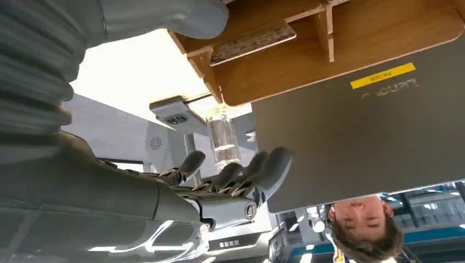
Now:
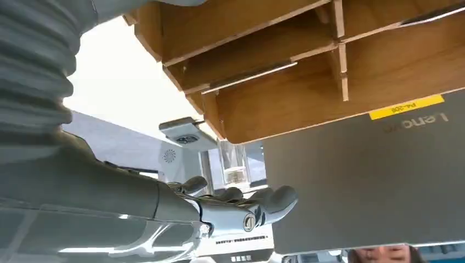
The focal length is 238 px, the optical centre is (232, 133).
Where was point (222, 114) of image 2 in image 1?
[221, 79]
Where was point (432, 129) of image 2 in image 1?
[406, 94]
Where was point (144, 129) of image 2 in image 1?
[134, 110]
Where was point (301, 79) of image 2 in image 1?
[292, 44]
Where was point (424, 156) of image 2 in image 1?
[399, 117]
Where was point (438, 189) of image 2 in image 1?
[410, 145]
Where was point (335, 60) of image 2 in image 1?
[323, 23]
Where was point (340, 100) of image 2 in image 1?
[327, 62]
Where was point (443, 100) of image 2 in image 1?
[415, 68]
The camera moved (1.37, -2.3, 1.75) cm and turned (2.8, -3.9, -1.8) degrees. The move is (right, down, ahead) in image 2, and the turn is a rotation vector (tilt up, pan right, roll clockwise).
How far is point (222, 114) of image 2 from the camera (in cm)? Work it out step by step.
Match in image 1: (221, 79)
Lens distortion: small
With the camera's turn undone = (221, 79) rotated by (-2.8, 3.9, 1.8) degrees = (239, 91)
Shift in y = 91 - 114 = -23 px
Pixels from centre = 91 - 133 = -42 px
Depth = (focal length × move down - pixels from centre × move ahead) / shift = (238 × (-2.3) - (-42) × 1.75) / (-23) = (-547.4 - (-73.5)) / (-23) = -473.9 / (-23) = 20.6 cm
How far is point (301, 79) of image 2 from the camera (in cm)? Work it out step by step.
Match in image 1: (292, 44)
Lens distortion: small
With the camera's turn undone = (292, 44) rotated by (-2.8, 3.9, 1.8) degrees = (311, 58)
Shift in y = 58 - 79 = -21 px
Pixels from centre = 58 - 133 = -75 px
Depth = (focal length × move down - pixels from centre × move ahead) / shift = (238 × (-2.3) - (-75) × 1.75) / (-21) = (-547.4 - (-131.25)) / (-21) = -416.15 / (-21) = 19.8 cm
